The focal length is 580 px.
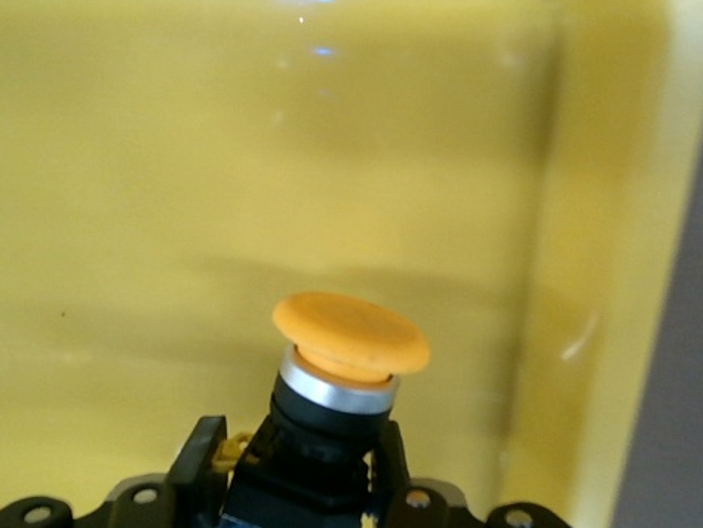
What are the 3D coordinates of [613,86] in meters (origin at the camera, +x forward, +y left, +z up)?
(0.148, -0.068, 0.046)

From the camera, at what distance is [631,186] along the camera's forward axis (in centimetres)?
15.1

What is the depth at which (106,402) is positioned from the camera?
0.199m

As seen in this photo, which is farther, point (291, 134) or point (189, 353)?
point (189, 353)

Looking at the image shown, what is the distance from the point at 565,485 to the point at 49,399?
0.178 meters

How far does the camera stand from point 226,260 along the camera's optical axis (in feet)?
0.583

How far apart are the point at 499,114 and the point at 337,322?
75mm

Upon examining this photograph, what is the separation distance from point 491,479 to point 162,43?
18.4 cm

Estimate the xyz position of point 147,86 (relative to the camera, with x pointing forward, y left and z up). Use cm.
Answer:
(15.6, 5.7, 4.9)

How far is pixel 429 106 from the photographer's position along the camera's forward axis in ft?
0.523

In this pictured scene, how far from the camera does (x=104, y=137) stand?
161mm

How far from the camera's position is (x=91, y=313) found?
184 millimetres

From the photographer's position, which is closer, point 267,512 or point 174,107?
point 267,512

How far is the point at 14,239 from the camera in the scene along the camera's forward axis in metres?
0.174

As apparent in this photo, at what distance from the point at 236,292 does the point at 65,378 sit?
6.9 cm

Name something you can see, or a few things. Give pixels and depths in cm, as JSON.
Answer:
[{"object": "tray floor", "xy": [128, 152], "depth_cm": 16.3}]

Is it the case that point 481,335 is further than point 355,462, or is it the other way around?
point 481,335

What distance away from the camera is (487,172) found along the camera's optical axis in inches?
6.60
